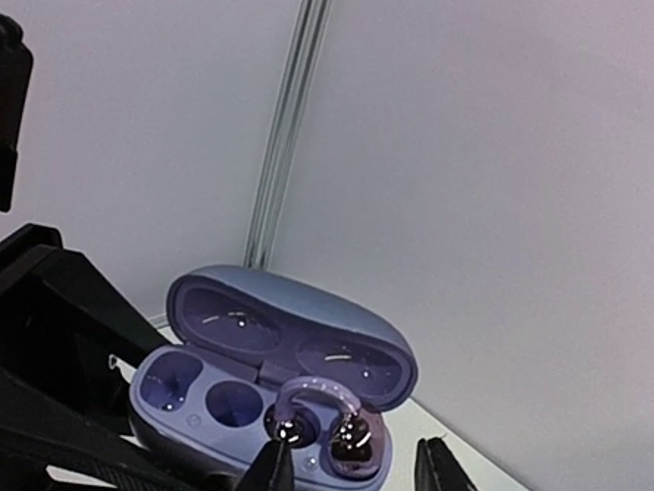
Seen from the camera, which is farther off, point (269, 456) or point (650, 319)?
point (650, 319)
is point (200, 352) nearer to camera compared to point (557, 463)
yes
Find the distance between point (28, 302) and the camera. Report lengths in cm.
13.3 cm
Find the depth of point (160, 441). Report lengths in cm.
10.3 cm
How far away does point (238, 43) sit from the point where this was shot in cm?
62.1 cm
